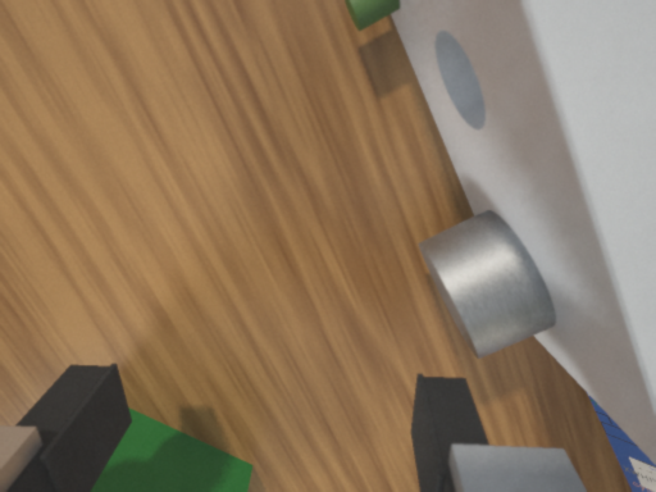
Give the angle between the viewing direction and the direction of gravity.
18 degrees

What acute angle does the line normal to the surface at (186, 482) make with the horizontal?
0 degrees

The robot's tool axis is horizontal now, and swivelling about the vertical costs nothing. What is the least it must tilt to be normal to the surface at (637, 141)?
90 degrees

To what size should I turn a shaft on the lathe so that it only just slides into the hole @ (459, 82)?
2.0 centimetres

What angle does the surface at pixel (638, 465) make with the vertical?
31 degrees

